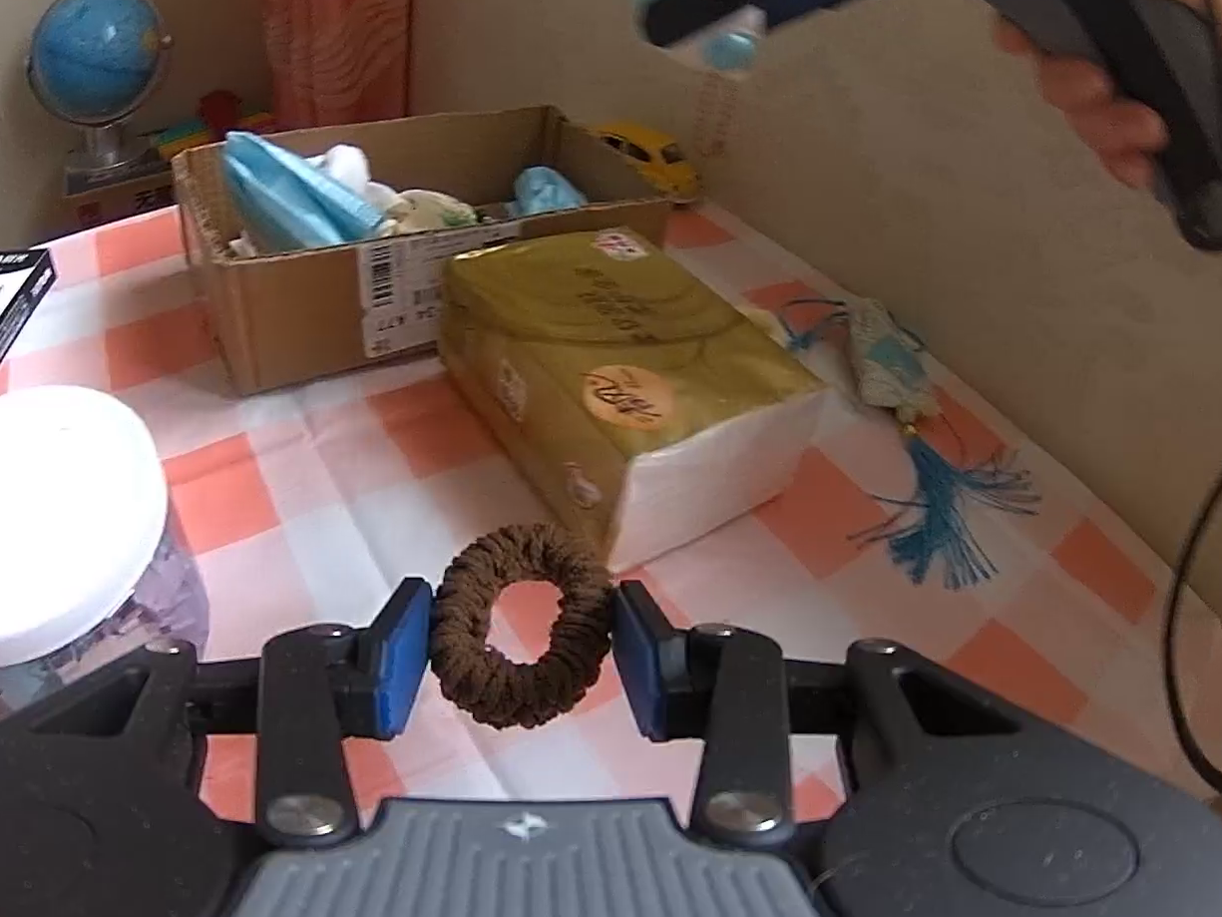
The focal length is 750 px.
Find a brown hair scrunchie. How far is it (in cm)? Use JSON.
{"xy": [502, 692], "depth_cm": 13.6}
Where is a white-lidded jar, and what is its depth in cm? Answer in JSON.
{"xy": [31, 553], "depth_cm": 16.4}
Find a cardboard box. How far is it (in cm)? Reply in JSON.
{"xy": [302, 314], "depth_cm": 29.8}
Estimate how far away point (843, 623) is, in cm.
24.9
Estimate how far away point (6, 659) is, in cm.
14.7
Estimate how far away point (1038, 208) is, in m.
0.314
